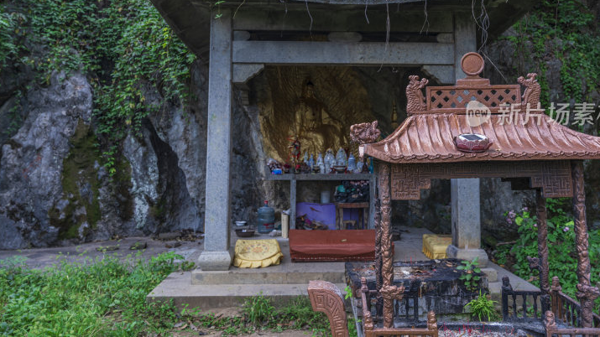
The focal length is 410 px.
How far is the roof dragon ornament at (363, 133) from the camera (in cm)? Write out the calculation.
Opposite edges: (349, 135), (380, 130)
True size ~ 28.9 cm
Size in pixels = sqrt((380 - 349)**2 + (135 - 130)**2) = 31 px
Depth = focal length * true size / size in pixels = 410 * 28.9 / 31 = 382.2 cm
